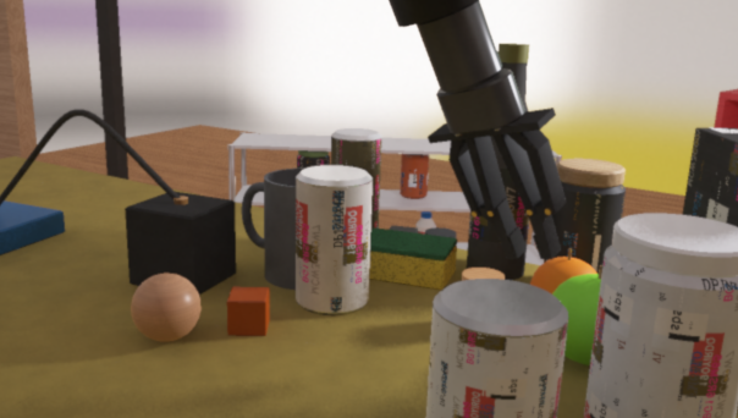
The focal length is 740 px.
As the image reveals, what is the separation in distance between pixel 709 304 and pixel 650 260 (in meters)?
0.038

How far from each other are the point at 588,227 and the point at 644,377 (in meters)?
0.265

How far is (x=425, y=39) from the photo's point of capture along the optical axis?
1.600ft

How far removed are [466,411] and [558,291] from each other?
8.09 inches

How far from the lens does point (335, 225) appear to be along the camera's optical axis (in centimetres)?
62.2

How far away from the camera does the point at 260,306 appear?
59.6cm

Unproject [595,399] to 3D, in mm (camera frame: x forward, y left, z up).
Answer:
(463, -142, -119)

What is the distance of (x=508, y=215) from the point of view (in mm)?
553

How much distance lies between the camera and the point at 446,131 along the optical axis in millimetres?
538

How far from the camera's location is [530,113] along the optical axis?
0.499 metres

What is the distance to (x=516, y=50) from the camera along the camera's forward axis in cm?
69.6

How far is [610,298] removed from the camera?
443 millimetres

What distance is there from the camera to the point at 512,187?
2.352ft

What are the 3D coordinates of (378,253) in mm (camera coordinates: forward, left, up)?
(724, -9, -44)

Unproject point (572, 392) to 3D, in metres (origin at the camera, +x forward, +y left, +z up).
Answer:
(0.532, -0.147, -0.132)
